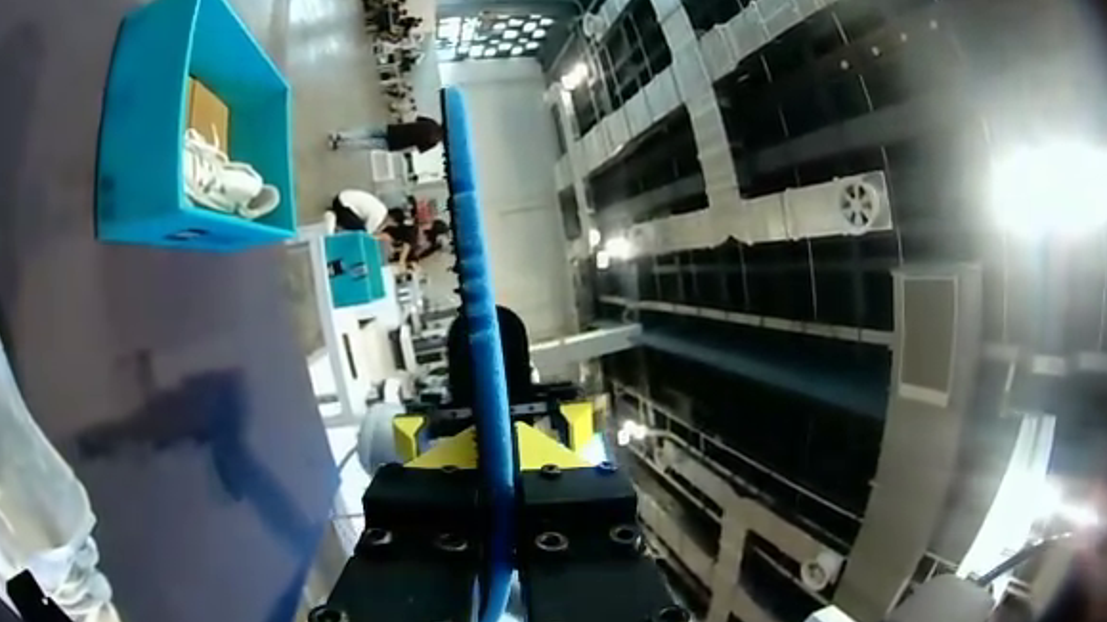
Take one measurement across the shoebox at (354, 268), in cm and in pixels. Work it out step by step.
Real size ~ 28.9 cm
Endpoints: (350, 232), (360, 306)
Size in pixels = sqrt((360 - 350)**2 + (306 - 232)**2) = 75 px
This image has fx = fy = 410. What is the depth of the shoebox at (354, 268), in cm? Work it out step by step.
Depth = focal length * real size / size in pixels = 410 * 28.9 / 75 = 158.0 cm
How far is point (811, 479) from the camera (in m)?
4.133
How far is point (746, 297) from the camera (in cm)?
576.3
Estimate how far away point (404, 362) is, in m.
5.300
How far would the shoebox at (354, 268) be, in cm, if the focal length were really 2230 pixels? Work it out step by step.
Depth = focal length * real size / size in pixels = 2230 * 28.9 / 75 = 859.3 cm
